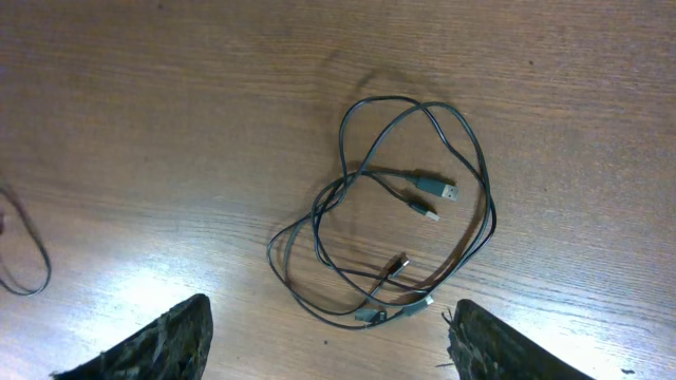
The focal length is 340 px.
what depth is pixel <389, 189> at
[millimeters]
Close to 332mm.
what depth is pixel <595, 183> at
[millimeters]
Close to 294mm.
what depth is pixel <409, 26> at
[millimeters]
Close to 311mm.
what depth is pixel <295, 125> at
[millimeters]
Close to 351mm.
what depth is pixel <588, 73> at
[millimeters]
Close to 284mm.
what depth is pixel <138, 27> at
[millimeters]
Close to 378mm.
